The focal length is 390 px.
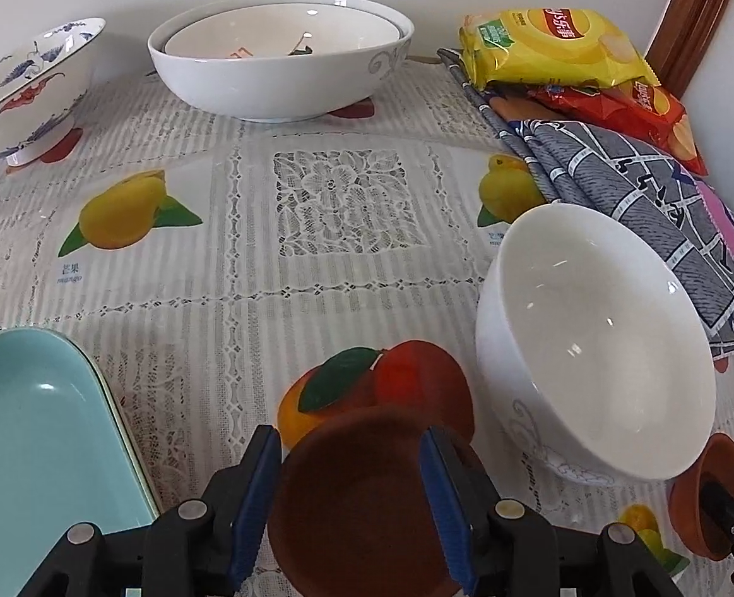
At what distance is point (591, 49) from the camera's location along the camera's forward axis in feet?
0.823

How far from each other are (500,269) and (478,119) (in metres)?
0.229

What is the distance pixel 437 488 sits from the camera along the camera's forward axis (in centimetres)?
8.8

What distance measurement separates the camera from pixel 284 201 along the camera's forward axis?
213 mm

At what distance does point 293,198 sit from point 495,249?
4.65 inches

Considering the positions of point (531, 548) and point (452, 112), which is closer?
point (531, 548)

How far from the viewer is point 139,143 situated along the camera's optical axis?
0.776ft

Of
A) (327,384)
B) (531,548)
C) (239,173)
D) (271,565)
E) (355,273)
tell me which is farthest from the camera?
(239,173)

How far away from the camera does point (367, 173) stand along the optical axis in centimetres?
23.2

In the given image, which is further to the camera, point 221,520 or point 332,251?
point 332,251

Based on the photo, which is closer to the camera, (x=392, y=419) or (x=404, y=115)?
(x=392, y=419)

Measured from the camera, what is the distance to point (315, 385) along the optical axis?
160 millimetres

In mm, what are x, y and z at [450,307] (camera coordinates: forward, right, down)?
(190, 41, 4)

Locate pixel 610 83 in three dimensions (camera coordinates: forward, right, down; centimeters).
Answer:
(26.0, 21.9, -19.9)

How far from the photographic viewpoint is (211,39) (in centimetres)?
26.5

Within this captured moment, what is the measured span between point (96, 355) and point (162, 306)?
41 millimetres

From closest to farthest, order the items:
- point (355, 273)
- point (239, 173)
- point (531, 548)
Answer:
point (531, 548) < point (355, 273) < point (239, 173)

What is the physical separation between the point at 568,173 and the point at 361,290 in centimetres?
15.6

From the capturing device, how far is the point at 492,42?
274 mm

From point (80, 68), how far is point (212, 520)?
1.041 feet

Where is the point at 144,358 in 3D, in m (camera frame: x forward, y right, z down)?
(0.154, -0.100, 0.025)

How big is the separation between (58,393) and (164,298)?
70 mm

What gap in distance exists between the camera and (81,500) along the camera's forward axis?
109mm
